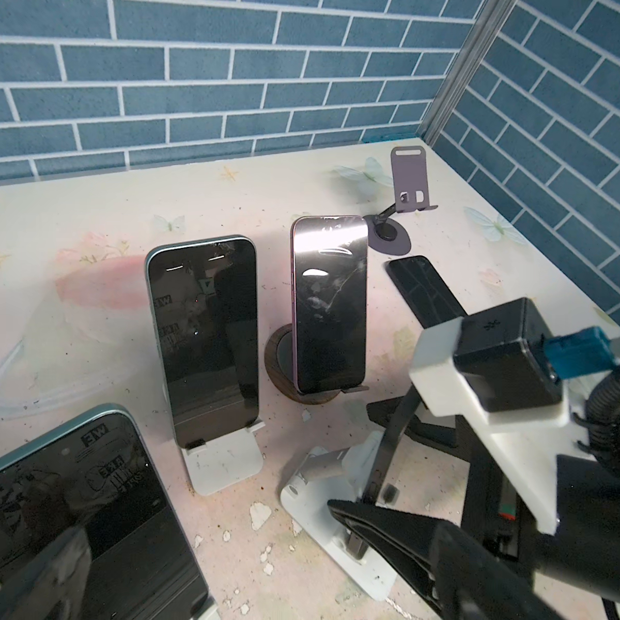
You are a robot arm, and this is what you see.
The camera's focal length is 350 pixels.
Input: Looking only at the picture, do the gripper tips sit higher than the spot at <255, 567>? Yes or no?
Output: Yes
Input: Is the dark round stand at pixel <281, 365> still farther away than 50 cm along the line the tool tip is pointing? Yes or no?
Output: No
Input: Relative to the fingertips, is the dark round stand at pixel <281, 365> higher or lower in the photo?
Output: Higher
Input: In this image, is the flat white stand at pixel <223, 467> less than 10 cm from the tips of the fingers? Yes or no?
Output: No
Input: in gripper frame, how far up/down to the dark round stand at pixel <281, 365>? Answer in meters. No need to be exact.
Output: Down by 0.10 m
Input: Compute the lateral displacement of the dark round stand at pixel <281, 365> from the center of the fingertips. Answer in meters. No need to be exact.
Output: Right by 0.02 m
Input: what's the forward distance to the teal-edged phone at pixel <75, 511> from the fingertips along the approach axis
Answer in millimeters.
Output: 39 mm
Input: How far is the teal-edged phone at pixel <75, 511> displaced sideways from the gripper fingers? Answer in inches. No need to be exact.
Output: Left by 3 in
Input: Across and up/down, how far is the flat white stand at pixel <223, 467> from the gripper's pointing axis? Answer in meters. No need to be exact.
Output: Left by 0.03 m, down by 0.15 m
